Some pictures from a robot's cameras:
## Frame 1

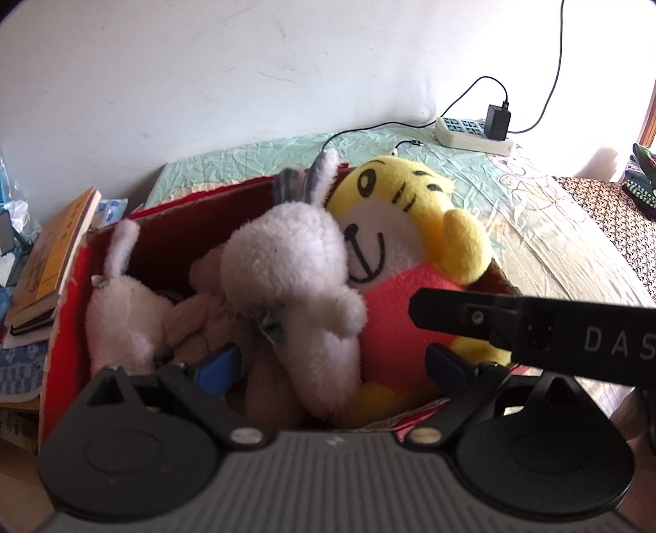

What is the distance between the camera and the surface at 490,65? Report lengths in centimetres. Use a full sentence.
In camera coordinates, the surface at 490,65 has a depth of 50.4 cm.
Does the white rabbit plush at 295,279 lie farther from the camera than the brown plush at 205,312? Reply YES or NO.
NO.
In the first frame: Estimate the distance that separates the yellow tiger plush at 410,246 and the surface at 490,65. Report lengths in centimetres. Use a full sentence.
The straight-line distance between the yellow tiger plush at 410,246 and the surface at 490,65 is 63.6 cm.
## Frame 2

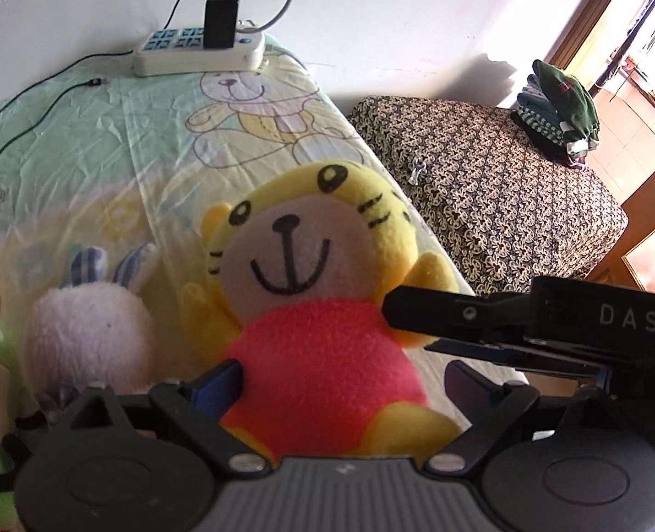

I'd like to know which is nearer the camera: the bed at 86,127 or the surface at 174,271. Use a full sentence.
In the depth comparison of the bed at 86,127 and the surface at 174,271, the closer one is the surface at 174,271.
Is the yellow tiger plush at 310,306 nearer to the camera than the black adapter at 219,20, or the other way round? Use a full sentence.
Comparing the black adapter at 219,20 with the yellow tiger plush at 310,306, the nearer to the camera is the yellow tiger plush.
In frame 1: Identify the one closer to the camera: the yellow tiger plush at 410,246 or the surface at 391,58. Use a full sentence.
Between the yellow tiger plush at 410,246 and the surface at 391,58, the one that comes first in depth is the yellow tiger plush at 410,246.
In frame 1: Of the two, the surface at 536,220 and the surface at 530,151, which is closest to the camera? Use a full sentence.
Between the surface at 536,220 and the surface at 530,151, the one that comes first in depth is the surface at 536,220.
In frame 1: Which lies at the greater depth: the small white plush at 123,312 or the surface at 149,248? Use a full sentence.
Between the small white plush at 123,312 and the surface at 149,248, the object deeper in the scene is the surface at 149,248.
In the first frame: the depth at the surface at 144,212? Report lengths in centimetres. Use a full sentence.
The surface at 144,212 appears at a camera distance of 20.4 cm.
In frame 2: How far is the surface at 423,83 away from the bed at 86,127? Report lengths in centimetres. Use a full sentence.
Measured in 3D, the distance from the surface at 423,83 to the bed at 86,127 is 71.8 cm.
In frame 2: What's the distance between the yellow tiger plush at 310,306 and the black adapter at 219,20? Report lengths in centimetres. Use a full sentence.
A string stretched from the yellow tiger plush at 310,306 to the black adapter at 219,20 would measure 34.2 cm.
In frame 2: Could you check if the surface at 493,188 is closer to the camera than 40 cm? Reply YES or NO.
NO.
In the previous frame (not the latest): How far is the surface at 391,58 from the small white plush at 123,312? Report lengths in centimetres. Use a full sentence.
From the surface at 391,58 to the small white plush at 123,312 it is 59.3 cm.
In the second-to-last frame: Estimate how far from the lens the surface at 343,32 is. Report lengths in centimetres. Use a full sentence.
In camera coordinates, the surface at 343,32 has a depth of 42.2 cm.
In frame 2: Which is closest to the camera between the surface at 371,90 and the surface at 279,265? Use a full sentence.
Of the two, the surface at 371,90 and the surface at 279,265, the one nearest the camera is the surface at 279,265.
